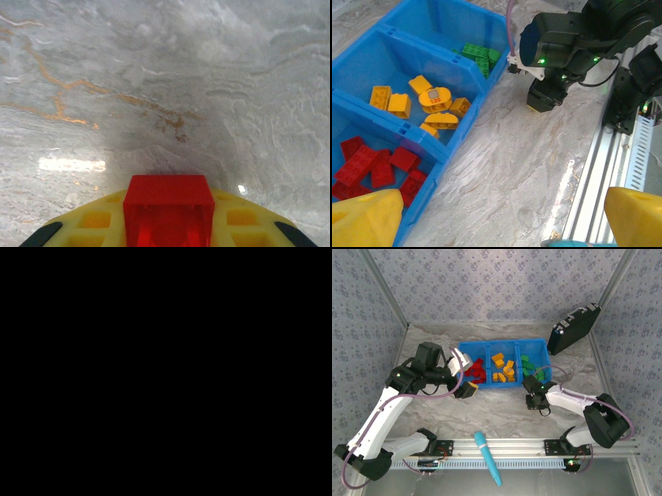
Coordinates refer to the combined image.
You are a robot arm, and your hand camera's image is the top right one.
<question>how far apart point [654, 223] and the bin wall at [460, 128]</question>
<answer>Around 32.5 centimetres.</answer>
<question>Looking at this photo, is point [414, 215] or point [518, 207] farther from where the picture was taken?</question>
<answer>Point [518, 207], it's more distant.</answer>
<question>From where the camera stands, is the bin wall at [460, 128] or point [408, 138] closer?</question>
<answer>Closer: point [408, 138]</answer>
<question>Which is nearer to us in this shot, point [654, 223] or point [348, 45]?</question>
<answer>Point [654, 223] is closer.</answer>
<question>Distance from camera to point [600, 99]: does it exceed 20 centimetres? (Y/N)</question>
<answer>Y</answer>
